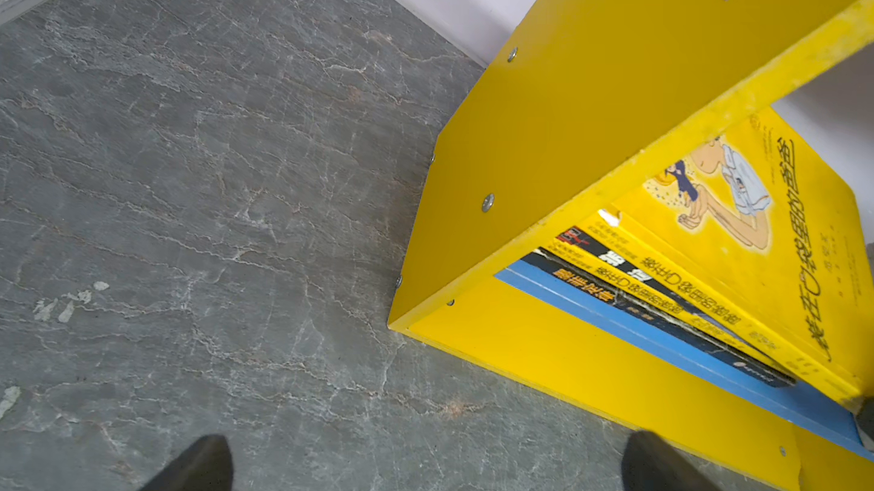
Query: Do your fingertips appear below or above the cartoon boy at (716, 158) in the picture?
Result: below
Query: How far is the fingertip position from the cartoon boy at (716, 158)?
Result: around 0.216m
